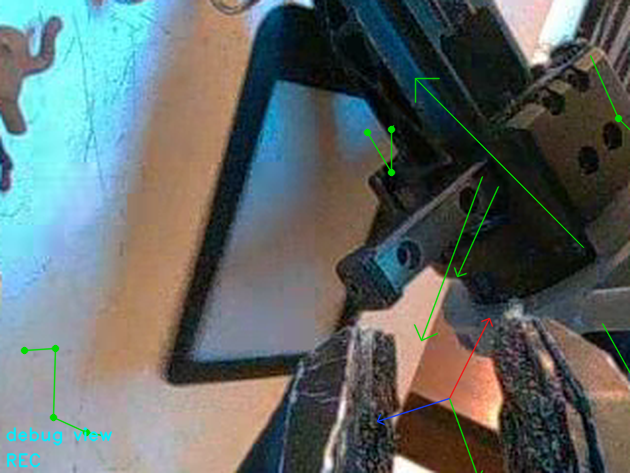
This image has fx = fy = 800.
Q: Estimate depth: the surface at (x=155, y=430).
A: around 27.6 cm
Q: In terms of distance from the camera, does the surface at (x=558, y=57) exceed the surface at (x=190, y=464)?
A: nope
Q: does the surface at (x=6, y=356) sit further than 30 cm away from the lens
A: nope
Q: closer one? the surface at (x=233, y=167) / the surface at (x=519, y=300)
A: the surface at (x=519, y=300)
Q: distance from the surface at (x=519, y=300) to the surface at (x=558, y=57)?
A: around 5.8 cm
